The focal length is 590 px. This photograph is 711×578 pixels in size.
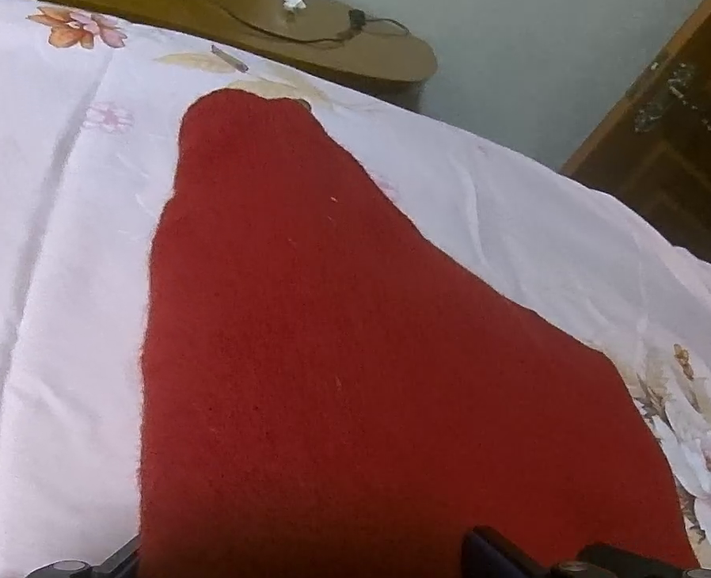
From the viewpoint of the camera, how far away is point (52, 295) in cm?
19.0

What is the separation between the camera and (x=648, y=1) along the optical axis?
1082mm

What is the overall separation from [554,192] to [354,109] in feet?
0.70

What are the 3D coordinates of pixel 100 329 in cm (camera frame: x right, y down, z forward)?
(-8.7, 1.2, 19.1)

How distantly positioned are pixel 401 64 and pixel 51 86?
71.5 centimetres

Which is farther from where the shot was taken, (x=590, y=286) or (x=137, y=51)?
(x=590, y=286)

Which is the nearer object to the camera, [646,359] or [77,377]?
[77,377]

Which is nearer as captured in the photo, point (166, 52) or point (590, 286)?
point (166, 52)

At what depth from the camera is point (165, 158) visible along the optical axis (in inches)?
10.82

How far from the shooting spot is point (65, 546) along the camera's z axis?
0.441ft

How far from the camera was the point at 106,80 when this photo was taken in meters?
0.30

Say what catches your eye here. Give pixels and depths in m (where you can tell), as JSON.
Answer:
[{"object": "red knitted garment", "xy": [321, 340]}, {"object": "wooden cabinet", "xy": [241, 8], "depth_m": 0.742}]

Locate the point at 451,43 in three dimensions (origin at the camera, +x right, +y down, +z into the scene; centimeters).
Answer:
(19.8, -50.9, 113.7)

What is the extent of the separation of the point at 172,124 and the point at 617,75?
1220 mm

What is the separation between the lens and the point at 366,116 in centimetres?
41.9

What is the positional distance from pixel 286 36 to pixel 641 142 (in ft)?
2.74

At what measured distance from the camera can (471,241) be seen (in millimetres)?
369

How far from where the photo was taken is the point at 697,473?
0.33 meters
